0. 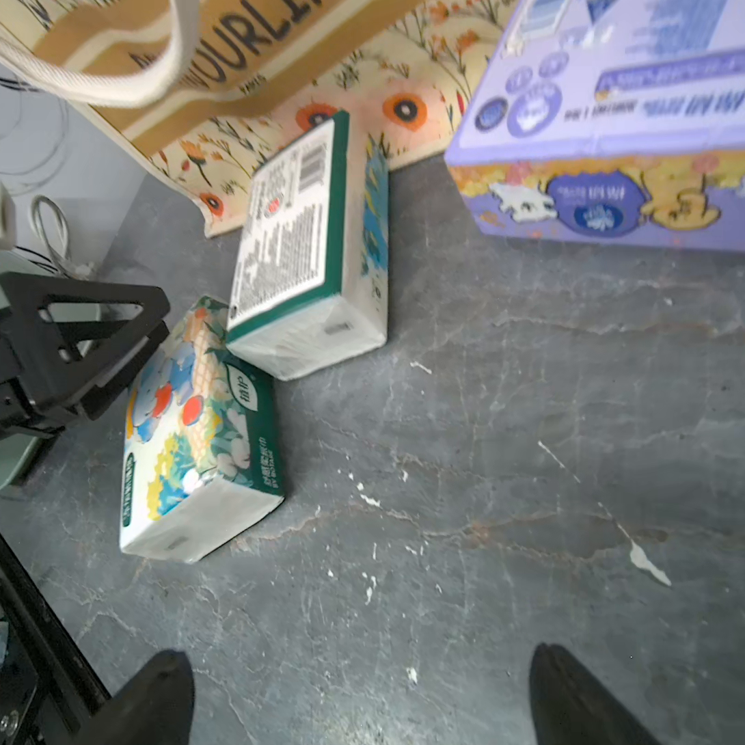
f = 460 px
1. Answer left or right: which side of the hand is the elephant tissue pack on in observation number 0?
right
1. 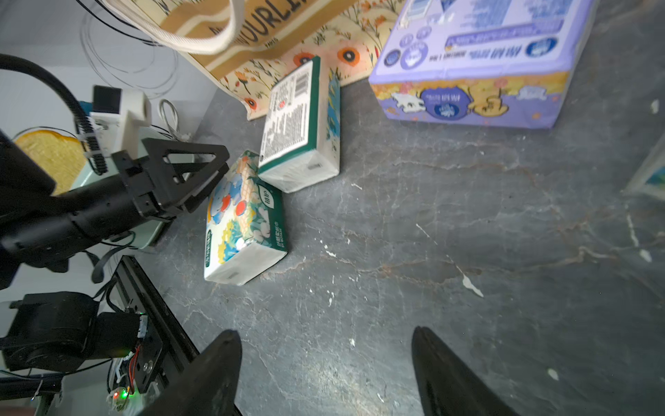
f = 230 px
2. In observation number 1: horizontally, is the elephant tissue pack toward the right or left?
right
